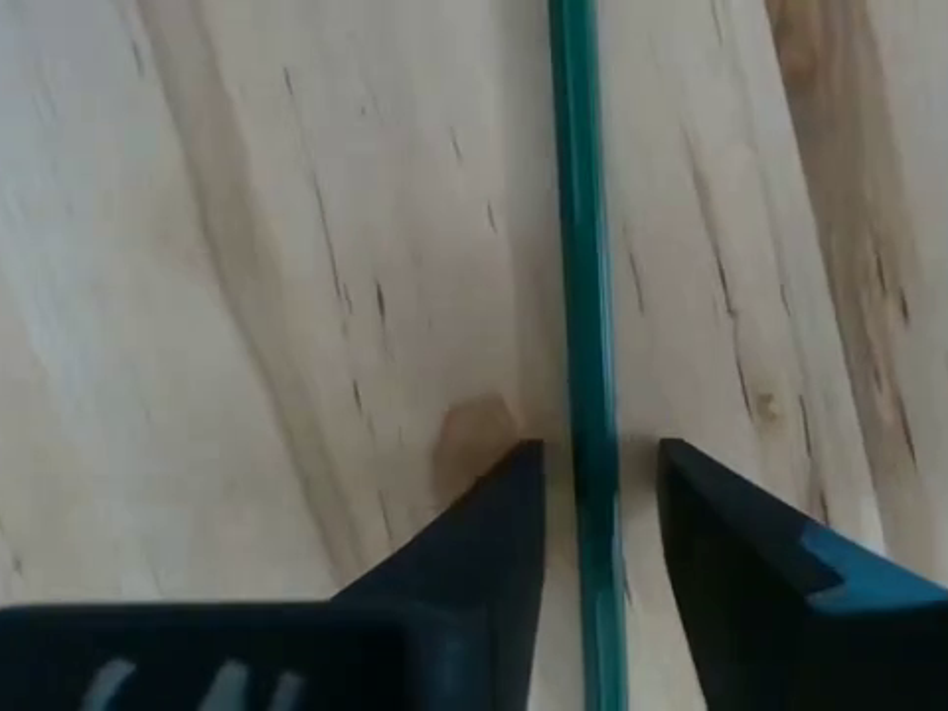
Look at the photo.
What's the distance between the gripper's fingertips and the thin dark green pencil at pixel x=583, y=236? Around 0.039 meters to the thin dark green pencil at pixel x=583, y=236.
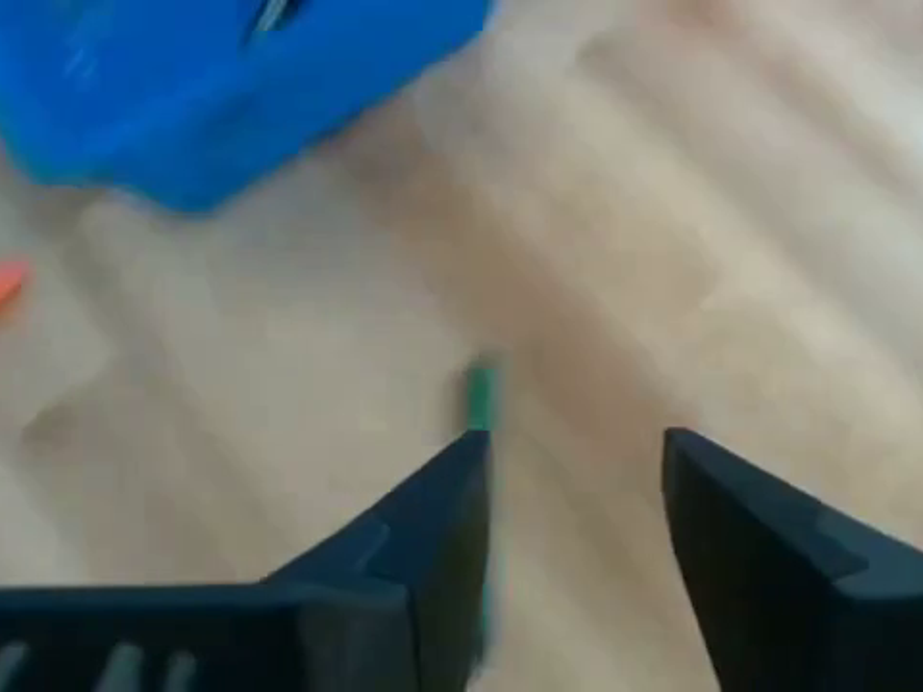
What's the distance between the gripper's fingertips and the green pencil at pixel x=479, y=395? Around 0.083 meters to the green pencil at pixel x=479, y=395.
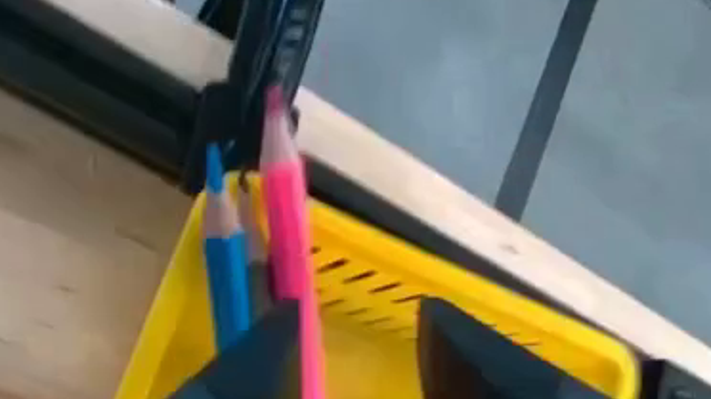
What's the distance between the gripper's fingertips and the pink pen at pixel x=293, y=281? Around 0.018 meters to the pink pen at pixel x=293, y=281.
